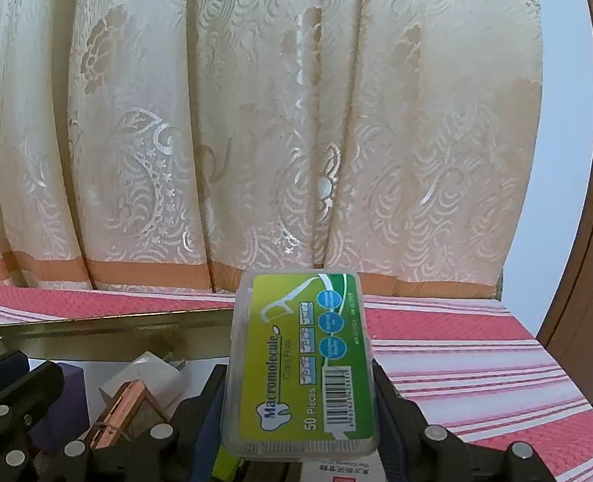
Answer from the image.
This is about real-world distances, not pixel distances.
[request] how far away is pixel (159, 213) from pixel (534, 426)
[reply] Looks like 397 mm.
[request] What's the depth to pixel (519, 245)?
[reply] Somewhere near 414 mm.
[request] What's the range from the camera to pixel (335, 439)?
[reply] It's roughly 78 mm from the lens.
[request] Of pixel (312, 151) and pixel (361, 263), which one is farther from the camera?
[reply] Probably pixel (361, 263).
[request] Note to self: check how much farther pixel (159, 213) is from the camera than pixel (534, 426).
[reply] About 123 mm.
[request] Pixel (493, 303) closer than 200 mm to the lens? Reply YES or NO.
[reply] NO
